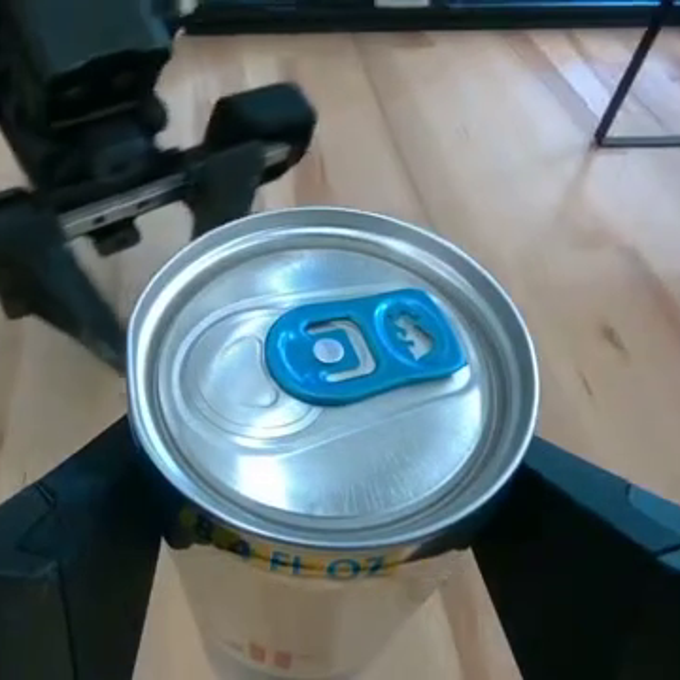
- Not the length, the width: how wide is the lid near 335,374 in cm?
= 5.7
- Tell me how far into the scene the lid near 335,374 sits, measured from the camera. [cm]
= 8.5
